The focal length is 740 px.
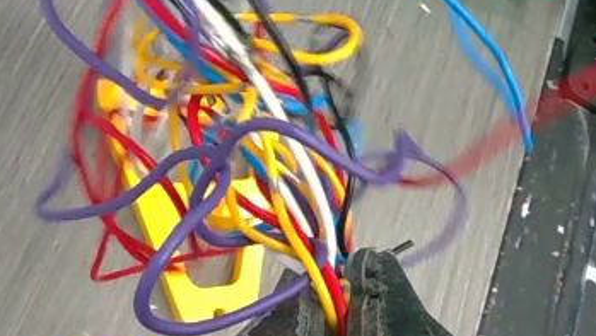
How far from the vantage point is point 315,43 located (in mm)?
435

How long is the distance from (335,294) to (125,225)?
0.860ft

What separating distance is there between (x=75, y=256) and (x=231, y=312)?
0.08m

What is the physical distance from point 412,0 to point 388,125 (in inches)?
3.57

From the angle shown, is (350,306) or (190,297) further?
(190,297)

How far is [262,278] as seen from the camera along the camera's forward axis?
1.209 ft

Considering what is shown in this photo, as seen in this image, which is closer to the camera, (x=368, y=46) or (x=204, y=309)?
(x=204, y=309)

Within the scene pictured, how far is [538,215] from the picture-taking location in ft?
1.49

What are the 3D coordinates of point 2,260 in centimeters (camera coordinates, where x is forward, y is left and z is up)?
(34.4, 13.2, -4.2)

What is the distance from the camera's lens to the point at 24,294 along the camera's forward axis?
34.3cm

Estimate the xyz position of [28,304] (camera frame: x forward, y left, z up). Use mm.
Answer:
(342, 121, -62)

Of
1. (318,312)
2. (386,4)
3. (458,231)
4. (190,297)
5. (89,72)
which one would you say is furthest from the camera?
(386,4)

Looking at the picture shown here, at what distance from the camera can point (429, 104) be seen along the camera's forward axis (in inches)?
17.72

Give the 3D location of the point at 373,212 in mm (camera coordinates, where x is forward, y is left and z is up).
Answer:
(416, -43, -25)

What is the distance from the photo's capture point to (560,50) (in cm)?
50.2

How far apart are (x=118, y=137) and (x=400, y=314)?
11.15 inches

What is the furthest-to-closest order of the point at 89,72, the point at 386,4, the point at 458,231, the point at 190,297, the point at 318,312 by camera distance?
the point at 386,4 → the point at 458,231 → the point at 89,72 → the point at 190,297 → the point at 318,312

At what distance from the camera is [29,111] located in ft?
1.21

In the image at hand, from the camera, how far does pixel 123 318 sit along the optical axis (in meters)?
0.35

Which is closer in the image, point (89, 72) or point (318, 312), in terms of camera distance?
point (318, 312)

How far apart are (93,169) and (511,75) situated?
10.70 inches

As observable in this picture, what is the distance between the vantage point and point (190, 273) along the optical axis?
0.37m

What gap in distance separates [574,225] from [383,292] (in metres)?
0.39
